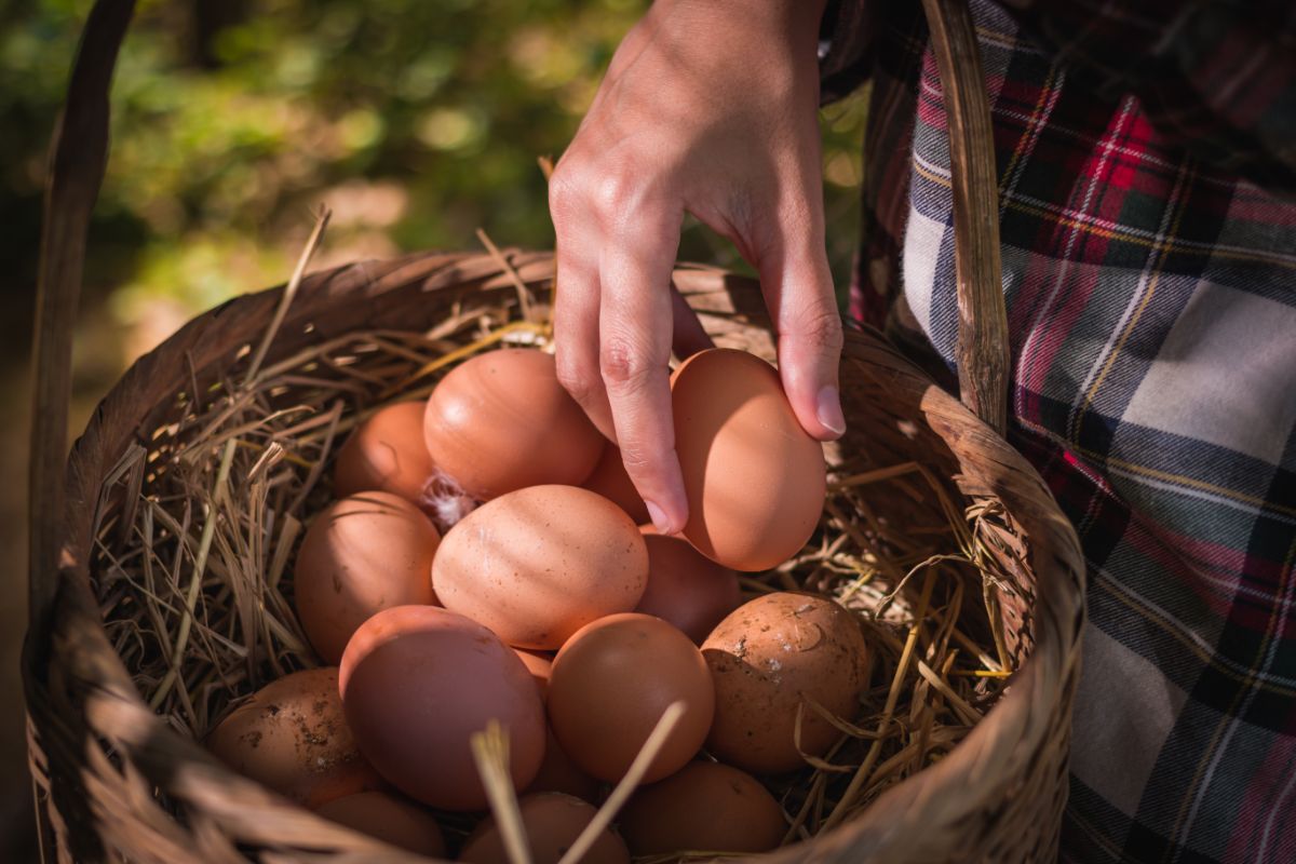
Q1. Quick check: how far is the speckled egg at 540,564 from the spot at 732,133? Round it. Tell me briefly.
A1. Roughly 11 centimetres in a straight line.

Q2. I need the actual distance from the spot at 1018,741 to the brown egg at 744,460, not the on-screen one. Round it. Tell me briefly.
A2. Around 10 centimetres, point to point.

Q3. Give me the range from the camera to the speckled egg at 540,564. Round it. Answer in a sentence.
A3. I'd estimate 37 centimetres.

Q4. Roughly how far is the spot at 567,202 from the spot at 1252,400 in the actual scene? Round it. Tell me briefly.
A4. About 17 centimetres, straight-line.

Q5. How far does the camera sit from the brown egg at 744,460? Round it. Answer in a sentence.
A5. I'd say 36 centimetres.

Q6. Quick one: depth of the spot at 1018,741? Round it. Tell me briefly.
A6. 29 centimetres or so.

